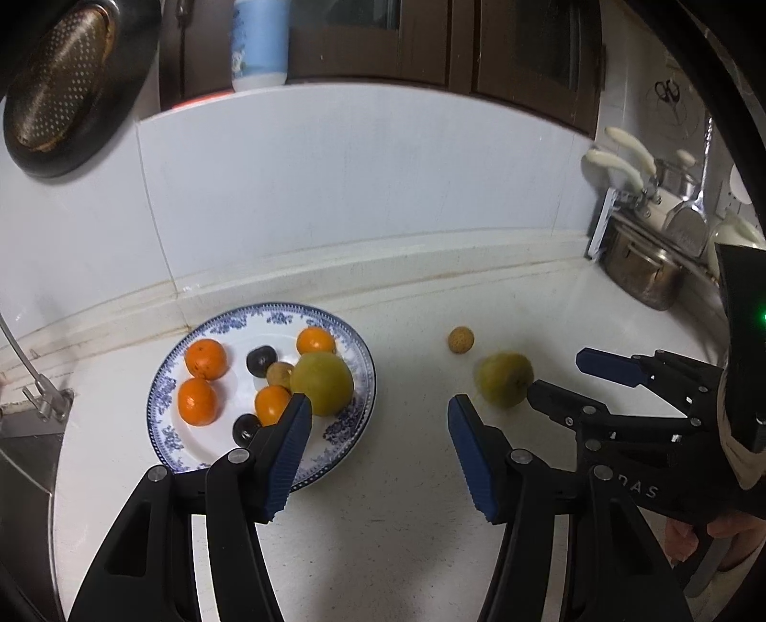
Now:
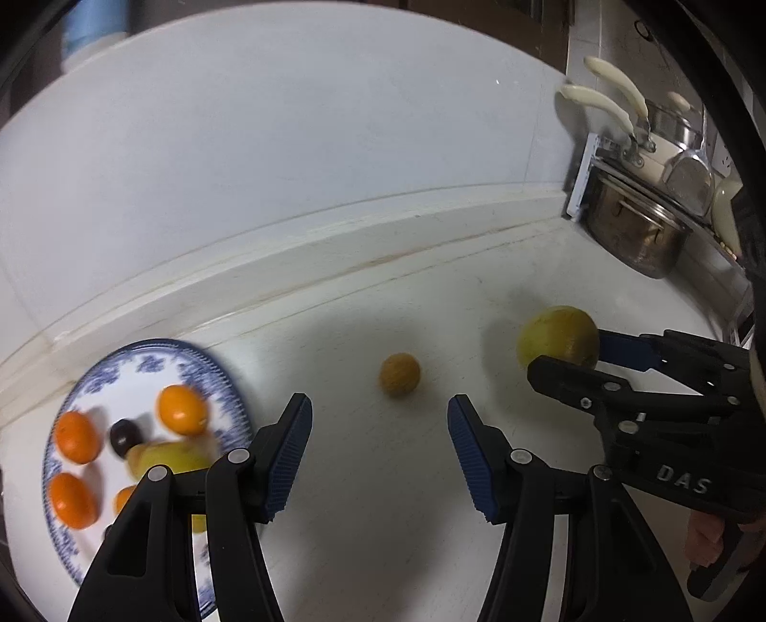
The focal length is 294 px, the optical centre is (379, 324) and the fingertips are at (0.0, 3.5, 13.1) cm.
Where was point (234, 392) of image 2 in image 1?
[356, 338]
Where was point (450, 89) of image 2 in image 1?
[504, 157]
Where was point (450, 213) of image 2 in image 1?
[496, 248]
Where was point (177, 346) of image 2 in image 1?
[304, 308]
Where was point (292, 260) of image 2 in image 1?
[389, 265]
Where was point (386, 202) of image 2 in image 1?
[453, 235]
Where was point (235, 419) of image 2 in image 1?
[356, 354]
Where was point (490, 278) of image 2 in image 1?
[522, 297]
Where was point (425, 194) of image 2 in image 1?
[480, 232]
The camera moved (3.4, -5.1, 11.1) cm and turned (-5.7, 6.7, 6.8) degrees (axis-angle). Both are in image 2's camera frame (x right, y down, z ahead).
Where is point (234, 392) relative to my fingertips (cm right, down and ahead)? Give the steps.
Match in image 1: (356, 338)
Lens distortion: too large to triangulate
Estimated depth ~ 16.1 cm
Right of the camera ~ -8.9 cm
Down from the camera ~ 4.2 cm
From the fingertips = (right, down, depth) - fingertips = (-8.9, 4.2, 16.1) - (0.0, 3.5, 13.1) = (-8.9, 0.7, 3.0) cm
Between the fingers? no
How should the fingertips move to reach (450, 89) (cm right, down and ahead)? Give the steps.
Match in image 1: (504, 157)
Lens distortion: too large to triangulate
Estimated depth ~ 20.0 cm
Right of the camera ~ 6.5 cm
Down from the camera ~ -21.5 cm
From the fingertips = (right, down, depth) - fingertips = (6.5, -21.5, 20.0) - (0.0, 3.5, 13.1) = (6.5, -25.0, 6.9) cm
Between the fingers? no
